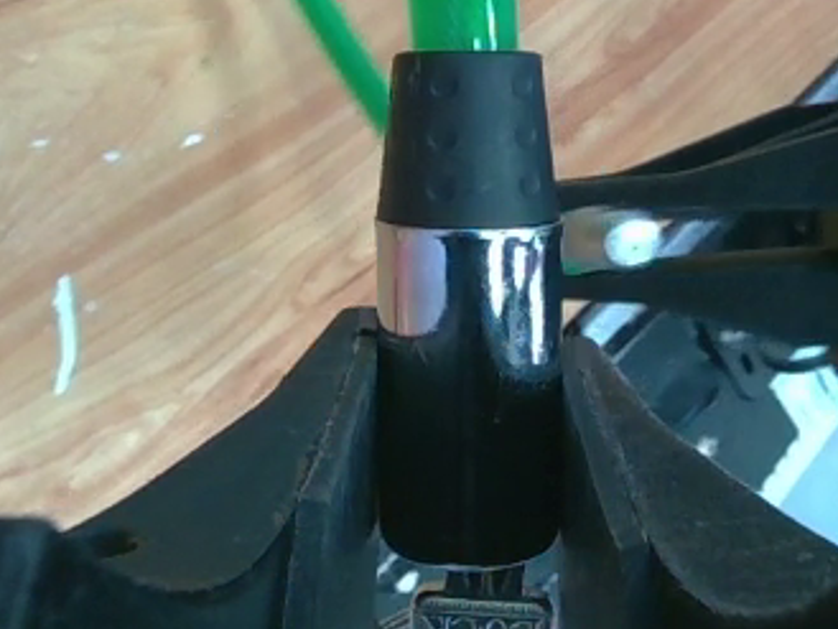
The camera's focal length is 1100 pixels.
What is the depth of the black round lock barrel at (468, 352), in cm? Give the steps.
Physical span: about 5.6 cm
Edge pixels: (468, 52), (468, 566)
Apparent span = 566 - 52 = 514 px
Depth = focal length * physical span / apparent span = 1100 * 5.6 / 514 = 12.0 cm
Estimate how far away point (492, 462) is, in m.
0.120
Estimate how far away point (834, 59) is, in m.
0.551
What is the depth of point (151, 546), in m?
0.073
